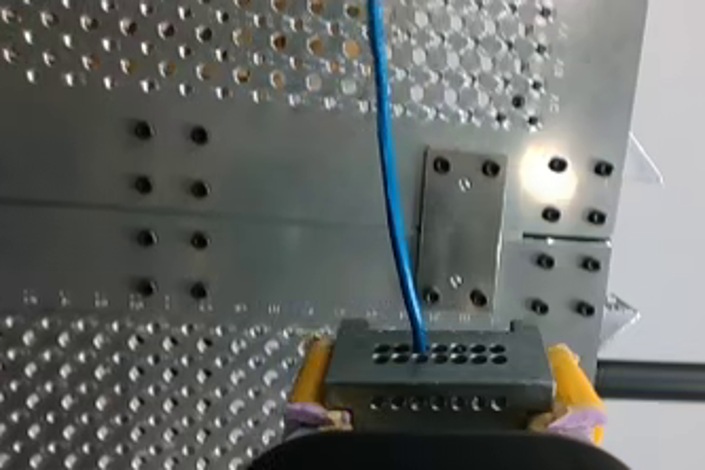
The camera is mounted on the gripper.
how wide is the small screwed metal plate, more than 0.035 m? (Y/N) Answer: Y
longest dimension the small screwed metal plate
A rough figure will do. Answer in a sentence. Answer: From one end to the other, the small screwed metal plate is roughly 0.10 m.
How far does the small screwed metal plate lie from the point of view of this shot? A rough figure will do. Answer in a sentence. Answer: The z-distance from the camera to the small screwed metal plate is 0.39 m.
